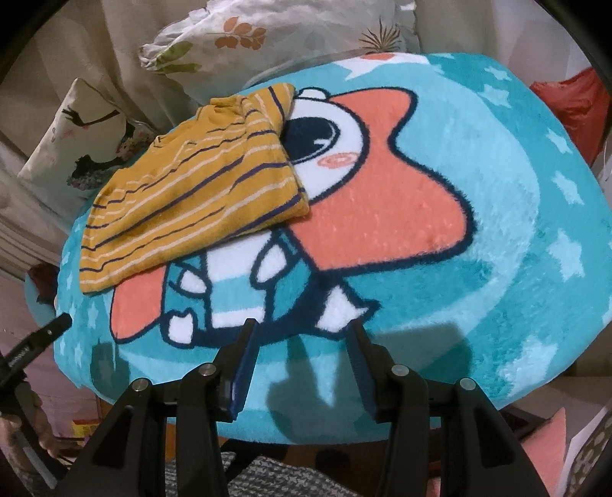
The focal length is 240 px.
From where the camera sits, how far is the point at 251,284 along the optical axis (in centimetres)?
19.6

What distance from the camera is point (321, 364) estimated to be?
156mm

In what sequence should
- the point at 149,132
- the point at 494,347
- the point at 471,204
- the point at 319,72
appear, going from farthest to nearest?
1. the point at 149,132
2. the point at 319,72
3. the point at 471,204
4. the point at 494,347

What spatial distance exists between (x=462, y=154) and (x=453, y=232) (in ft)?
0.301

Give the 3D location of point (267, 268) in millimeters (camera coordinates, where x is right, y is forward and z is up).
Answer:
(-29, 196, -5)

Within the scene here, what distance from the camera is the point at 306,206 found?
19.3 cm

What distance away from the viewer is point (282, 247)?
0.199m

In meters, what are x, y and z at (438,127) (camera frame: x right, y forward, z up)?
(0.145, 0.189, 0.143)

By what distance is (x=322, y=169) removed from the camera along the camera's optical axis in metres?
0.216

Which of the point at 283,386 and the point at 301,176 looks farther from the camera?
the point at 301,176

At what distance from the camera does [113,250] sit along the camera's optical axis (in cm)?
26.1

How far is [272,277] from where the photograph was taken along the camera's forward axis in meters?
0.192

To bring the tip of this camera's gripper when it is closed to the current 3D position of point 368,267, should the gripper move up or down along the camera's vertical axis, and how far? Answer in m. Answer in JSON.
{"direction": "up", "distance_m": 0.033}

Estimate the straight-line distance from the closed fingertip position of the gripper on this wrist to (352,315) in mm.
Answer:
48

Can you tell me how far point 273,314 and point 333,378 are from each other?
0.067 m

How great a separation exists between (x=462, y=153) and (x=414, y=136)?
0.171 ft

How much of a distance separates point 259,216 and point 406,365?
0.162 metres

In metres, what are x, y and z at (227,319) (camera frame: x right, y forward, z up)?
(-0.064, 0.192, -0.049)

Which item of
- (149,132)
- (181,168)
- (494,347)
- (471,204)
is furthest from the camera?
(149,132)

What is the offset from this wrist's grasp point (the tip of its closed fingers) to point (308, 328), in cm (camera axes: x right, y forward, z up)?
(0.4, 4.0, -1.2)

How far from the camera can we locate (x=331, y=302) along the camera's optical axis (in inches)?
6.69

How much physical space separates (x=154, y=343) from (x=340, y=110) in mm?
346

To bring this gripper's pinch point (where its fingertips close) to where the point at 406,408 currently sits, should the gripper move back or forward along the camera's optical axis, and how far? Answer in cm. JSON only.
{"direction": "back", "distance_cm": 7.6}

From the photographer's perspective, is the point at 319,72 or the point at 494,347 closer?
the point at 494,347

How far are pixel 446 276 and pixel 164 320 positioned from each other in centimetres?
26.5

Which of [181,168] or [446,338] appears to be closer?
[446,338]

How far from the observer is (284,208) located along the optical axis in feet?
0.621
